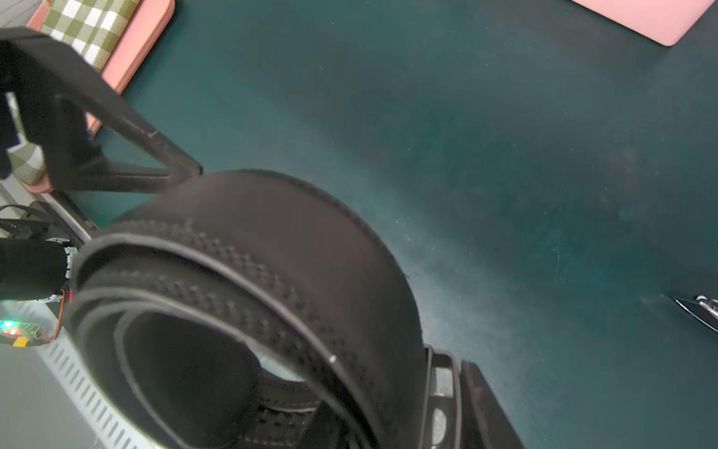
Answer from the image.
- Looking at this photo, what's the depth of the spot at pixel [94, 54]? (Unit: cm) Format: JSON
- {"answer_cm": 46}
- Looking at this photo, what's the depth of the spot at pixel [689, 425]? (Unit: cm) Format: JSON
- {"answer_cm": 21}
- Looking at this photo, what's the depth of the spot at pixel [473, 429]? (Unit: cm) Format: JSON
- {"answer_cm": 6}
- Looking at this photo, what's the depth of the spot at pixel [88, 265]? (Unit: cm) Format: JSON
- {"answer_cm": 8}
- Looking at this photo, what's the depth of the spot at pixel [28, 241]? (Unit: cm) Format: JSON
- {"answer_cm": 40}
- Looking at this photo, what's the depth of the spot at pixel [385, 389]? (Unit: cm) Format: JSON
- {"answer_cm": 7}
